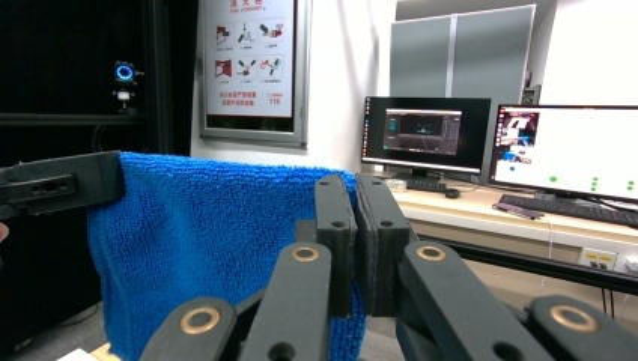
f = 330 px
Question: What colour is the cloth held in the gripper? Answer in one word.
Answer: Blue

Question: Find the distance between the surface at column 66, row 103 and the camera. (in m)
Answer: About 1.2 metres

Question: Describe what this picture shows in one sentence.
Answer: A black gripper holds a blue towel that is also held by another gripper on the left, with two lit monitors on a desk and a framed poster on the wall behind.

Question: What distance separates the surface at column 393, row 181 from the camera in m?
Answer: About 1.5 metres

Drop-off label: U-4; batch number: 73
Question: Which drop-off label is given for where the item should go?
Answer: The drop-off label is U-4.

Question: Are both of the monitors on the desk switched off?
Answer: No, both monitors are showing something on their screens.

